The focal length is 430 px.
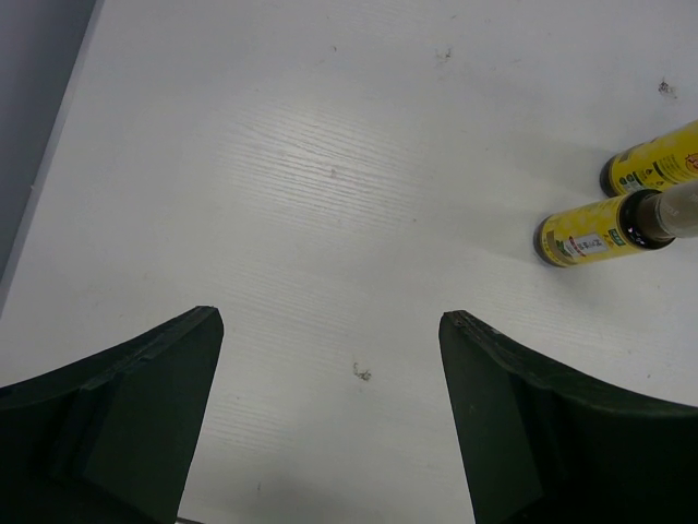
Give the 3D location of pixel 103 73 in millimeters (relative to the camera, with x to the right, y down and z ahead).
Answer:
(-195, -158, 340)

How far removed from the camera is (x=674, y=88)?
0.36 m

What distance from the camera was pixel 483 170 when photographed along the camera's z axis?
1.142 ft

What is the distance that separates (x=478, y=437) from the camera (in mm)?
112

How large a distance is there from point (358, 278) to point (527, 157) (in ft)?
0.57

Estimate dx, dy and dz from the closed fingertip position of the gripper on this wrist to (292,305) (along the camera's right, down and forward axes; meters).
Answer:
(-0.034, 0.011, 0.183)

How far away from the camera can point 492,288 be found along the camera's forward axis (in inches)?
13.41

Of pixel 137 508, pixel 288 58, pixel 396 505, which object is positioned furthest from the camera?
pixel 288 58

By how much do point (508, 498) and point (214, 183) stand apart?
0.30m

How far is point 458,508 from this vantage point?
32.6 centimetres

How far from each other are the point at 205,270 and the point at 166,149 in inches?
4.03

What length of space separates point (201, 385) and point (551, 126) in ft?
1.14

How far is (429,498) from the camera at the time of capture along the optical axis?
1.069 feet

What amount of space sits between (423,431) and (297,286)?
0.15 metres

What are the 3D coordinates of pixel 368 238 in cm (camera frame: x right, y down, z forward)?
(1.9, -2.4, 33.9)

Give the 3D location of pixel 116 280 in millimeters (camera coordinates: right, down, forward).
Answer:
(-177, 9, 328)

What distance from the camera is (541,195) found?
1.144 ft

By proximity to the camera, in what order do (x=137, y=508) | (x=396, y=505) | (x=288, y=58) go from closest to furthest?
(x=137, y=508) < (x=396, y=505) < (x=288, y=58)

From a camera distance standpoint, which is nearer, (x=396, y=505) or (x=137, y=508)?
(x=137, y=508)

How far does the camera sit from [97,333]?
0.32 m

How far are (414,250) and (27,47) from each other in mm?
342

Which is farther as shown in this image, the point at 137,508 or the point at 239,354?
the point at 239,354

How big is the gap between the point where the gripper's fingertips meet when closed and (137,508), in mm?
79

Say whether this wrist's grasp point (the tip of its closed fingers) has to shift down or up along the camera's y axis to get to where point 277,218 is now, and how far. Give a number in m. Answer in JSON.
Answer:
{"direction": "up", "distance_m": 0.056}

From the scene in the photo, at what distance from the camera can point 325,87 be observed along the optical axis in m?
0.35

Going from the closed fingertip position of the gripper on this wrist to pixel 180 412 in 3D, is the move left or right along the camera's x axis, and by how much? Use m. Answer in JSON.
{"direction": "left", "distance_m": 0.038}

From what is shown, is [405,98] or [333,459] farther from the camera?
[405,98]
